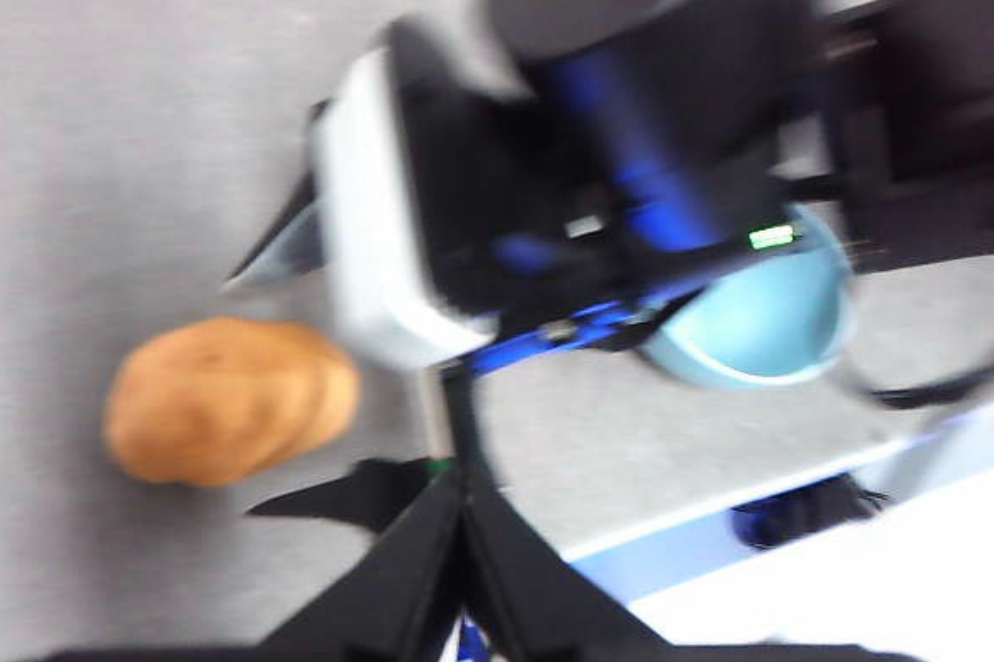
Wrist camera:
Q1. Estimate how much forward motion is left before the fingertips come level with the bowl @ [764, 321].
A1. Roughly 293 mm

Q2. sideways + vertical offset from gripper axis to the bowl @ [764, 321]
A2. 164 mm to the right, 68 mm down

